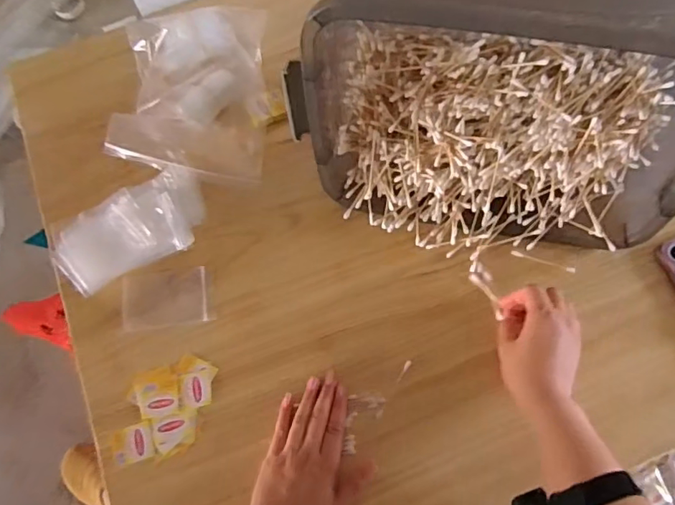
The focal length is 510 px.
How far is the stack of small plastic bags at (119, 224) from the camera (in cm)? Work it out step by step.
Edges: (56, 266), (201, 196)
Real size ~ 18.6 cm
Apparent size = sqrt((201 - 56)**2 + (266 - 196)**2) = 161 px
Distance = focal length * real size / apparent size = 510 * 18.6 / 161 = 58.9 cm
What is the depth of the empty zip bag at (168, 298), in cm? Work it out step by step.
Edges: (121, 305), (212, 294)
Real size ~ 10.5 cm
Apparent size = sqrt((212 - 121)**2 + (305 - 294)**2) = 92 px
Distance = focal length * real size / apparent size = 510 * 10.5 / 92 = 58.2 cm
